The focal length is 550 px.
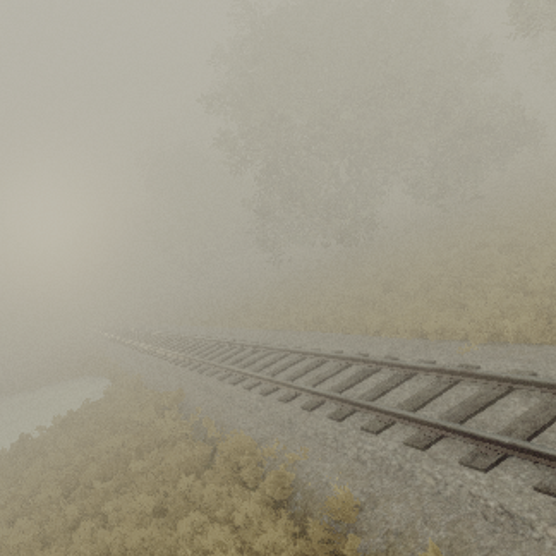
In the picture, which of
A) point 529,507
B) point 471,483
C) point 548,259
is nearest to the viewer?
point 529,507

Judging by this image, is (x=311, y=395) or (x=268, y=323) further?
(x=268, y=323)

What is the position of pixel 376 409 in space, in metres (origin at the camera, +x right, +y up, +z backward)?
(1.68, -2.30, -10.95)

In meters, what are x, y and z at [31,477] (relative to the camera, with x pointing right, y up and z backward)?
(-7.45, -5.93, -16.44)

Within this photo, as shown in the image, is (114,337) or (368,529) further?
(114,337)

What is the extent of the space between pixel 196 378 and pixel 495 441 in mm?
13054

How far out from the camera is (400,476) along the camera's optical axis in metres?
9.04

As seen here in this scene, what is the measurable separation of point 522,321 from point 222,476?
706 centimetres

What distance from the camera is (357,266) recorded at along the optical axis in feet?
104

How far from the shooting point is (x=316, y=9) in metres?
31.5

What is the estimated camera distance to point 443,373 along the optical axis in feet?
37.6

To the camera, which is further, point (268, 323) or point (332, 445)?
point (268, 323)

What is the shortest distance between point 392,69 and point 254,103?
7853mm

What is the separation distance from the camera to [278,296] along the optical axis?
31.7 meters

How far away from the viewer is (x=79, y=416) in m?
23.2

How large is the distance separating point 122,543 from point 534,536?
702cm

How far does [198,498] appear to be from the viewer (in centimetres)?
1110

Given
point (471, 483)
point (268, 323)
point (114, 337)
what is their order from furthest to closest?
1. point (114, 337)
2. point (268, 323)
3. point (471, 483)
